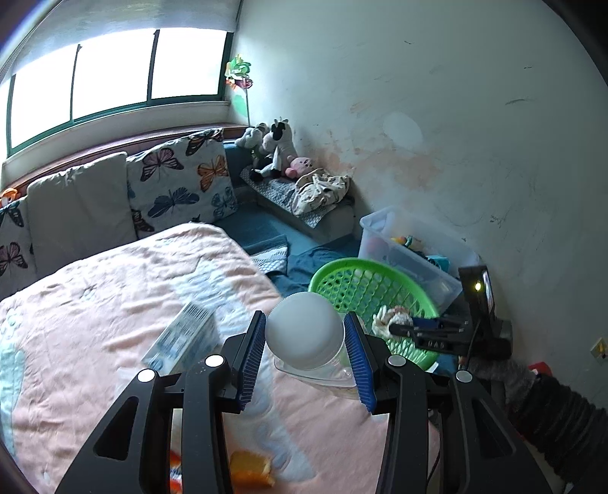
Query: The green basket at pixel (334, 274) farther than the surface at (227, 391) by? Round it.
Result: 40 centimeters
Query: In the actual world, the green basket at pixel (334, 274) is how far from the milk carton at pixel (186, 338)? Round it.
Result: 31 centimeters
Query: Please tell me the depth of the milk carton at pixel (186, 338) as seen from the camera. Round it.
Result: 23 centimeters
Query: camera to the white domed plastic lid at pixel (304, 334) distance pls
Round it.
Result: 11 centimeters
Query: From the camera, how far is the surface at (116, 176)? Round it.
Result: 76 centimeters
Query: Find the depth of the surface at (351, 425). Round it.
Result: 23 centimeters
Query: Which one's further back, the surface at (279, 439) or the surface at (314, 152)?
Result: the surface at (314, 152)
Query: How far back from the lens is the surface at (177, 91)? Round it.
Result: 136 centimeters
